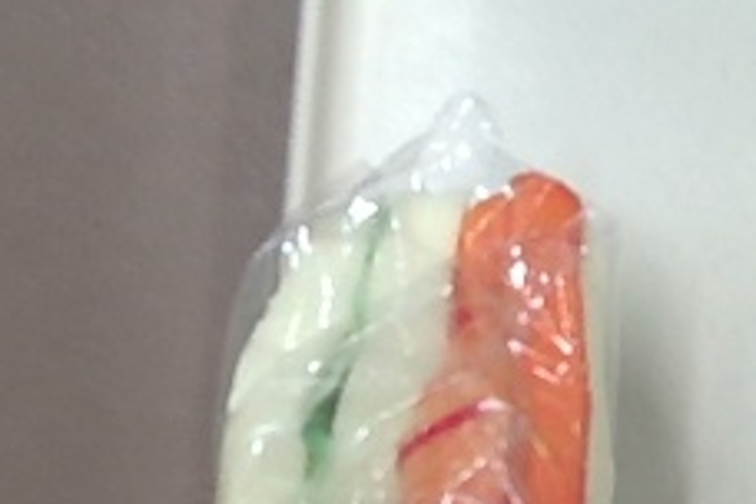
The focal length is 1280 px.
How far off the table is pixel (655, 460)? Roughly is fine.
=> 0 cm
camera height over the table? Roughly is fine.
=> 27 cm
